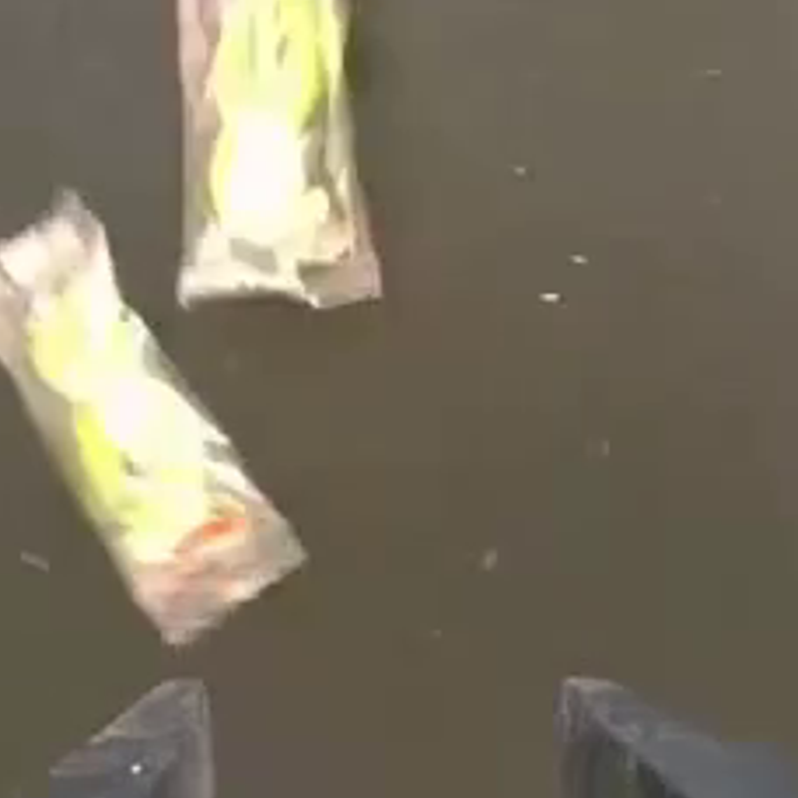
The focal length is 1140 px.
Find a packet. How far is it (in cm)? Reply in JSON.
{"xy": [197, 537], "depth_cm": 21.5}
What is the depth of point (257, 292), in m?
0.207
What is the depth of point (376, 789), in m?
0.208
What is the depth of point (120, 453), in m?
0.218
